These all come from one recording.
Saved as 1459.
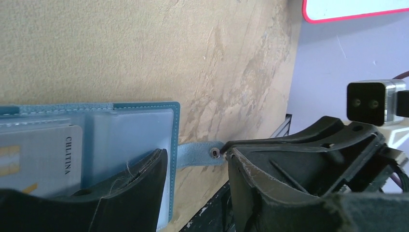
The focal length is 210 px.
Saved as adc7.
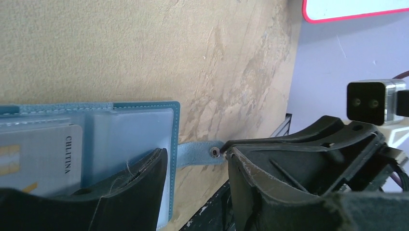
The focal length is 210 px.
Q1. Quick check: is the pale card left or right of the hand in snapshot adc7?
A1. left

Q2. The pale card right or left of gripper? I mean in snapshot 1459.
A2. left

